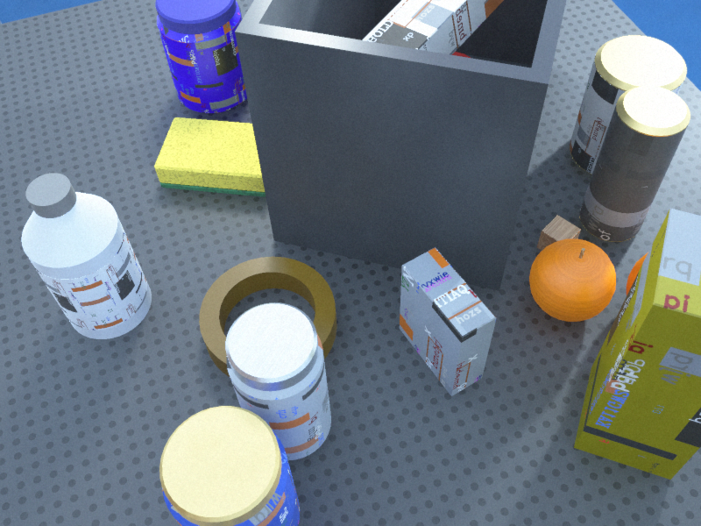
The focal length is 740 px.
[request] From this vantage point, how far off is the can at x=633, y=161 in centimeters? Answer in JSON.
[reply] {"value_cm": 56.0}
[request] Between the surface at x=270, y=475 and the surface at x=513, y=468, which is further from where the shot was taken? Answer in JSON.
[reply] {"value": "surface at x=513, y=468"}
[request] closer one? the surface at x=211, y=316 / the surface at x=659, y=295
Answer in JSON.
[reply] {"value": "surface at x=659, y=295"}
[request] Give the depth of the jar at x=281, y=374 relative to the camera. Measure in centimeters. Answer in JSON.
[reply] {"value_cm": 43.6}
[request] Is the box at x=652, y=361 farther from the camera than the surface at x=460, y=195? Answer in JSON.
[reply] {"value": false}
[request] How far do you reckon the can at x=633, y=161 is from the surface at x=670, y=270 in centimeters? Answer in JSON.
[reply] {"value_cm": 19.3}
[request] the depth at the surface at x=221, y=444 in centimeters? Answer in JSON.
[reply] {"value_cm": 43.0}
